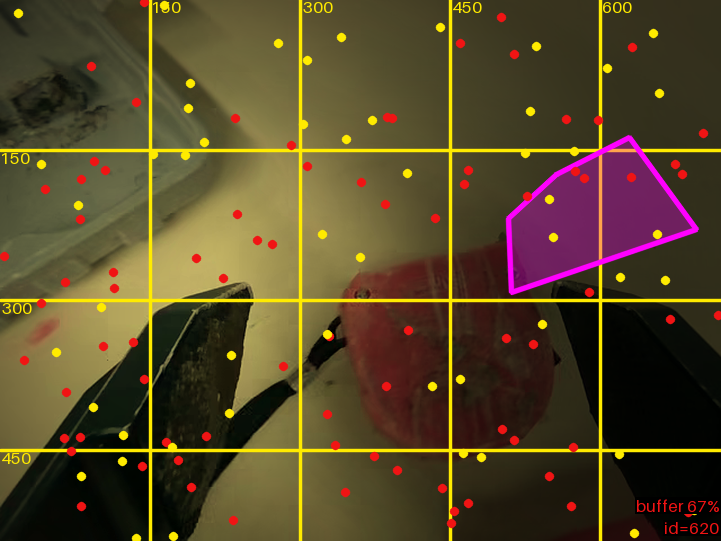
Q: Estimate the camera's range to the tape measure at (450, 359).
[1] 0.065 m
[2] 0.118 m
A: [2]
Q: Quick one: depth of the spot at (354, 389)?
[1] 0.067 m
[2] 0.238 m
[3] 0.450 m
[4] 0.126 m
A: [4]
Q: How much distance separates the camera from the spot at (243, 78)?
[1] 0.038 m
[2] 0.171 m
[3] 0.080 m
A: [2]
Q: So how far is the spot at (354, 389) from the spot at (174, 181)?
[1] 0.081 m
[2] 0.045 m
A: [1]
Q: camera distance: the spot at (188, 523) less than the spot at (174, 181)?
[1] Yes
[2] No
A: [1]
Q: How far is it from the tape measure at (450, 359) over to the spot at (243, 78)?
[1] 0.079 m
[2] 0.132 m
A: [2]
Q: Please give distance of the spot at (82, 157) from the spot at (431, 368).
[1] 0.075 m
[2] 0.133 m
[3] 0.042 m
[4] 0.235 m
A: [2]
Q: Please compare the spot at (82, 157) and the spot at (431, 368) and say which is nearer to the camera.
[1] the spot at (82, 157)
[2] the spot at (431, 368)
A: [2]
